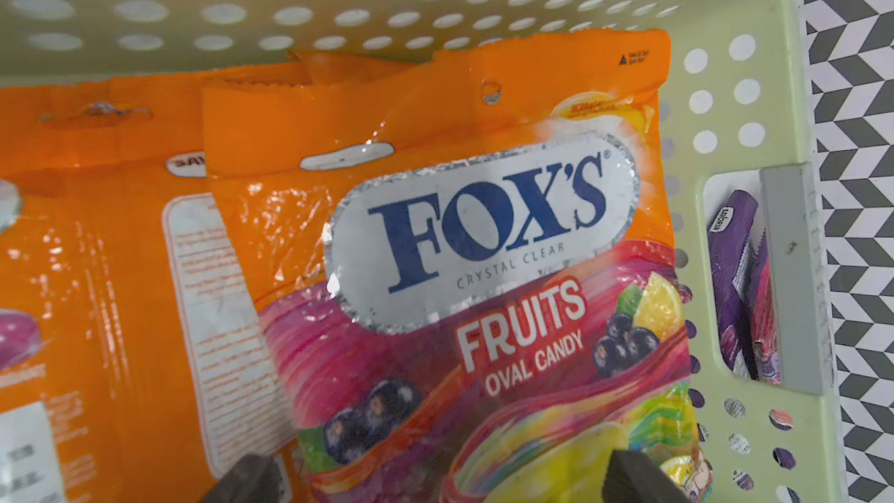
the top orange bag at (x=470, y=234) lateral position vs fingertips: right 1.4 centimetres
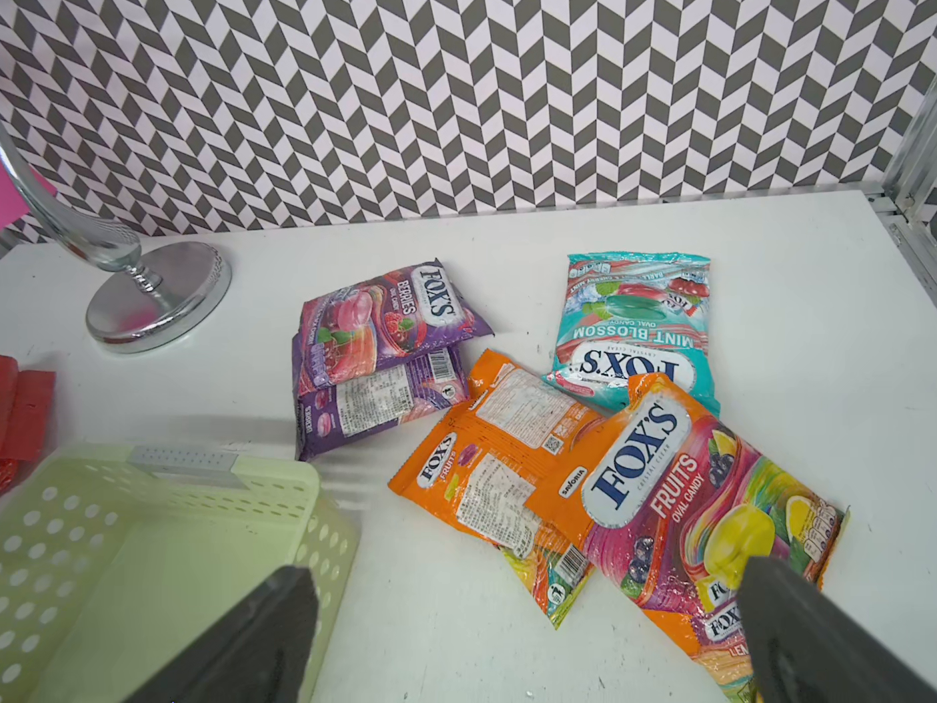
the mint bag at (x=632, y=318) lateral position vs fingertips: right 11.6 centimetres
